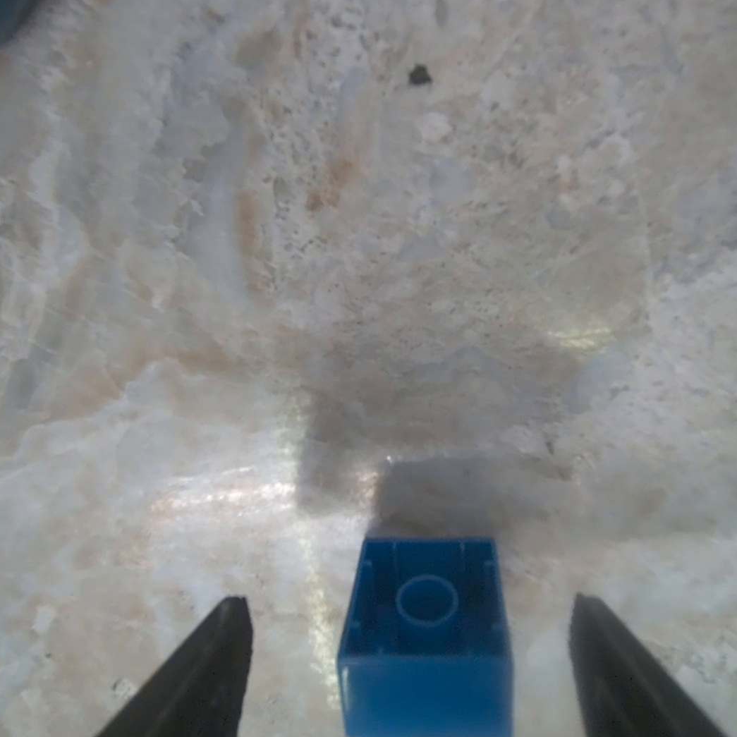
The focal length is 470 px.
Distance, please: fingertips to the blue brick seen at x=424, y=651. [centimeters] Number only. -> 0.9
